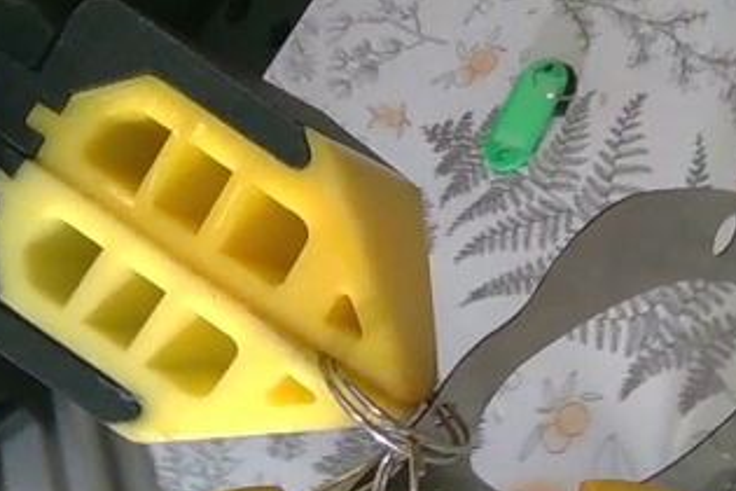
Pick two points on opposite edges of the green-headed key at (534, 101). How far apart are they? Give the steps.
True span ≈ 4.9 cm
Edges: (495, 168), (560, 60)
Span in pixels = sqrt((560 - 495)^2 + (168 - 60)^2) = 126 px
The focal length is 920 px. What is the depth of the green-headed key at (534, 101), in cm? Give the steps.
Distance = focal length * true span / span in pixels = 920 * 4.9 / 126 = 35.8 cm
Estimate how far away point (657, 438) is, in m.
0.274
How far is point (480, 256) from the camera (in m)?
0.333
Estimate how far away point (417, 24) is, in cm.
40.8
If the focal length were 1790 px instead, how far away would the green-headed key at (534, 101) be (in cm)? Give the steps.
Distance = focal length * true span / span in pixels = 1790 * 4.9 / 126 = 69.6 cm
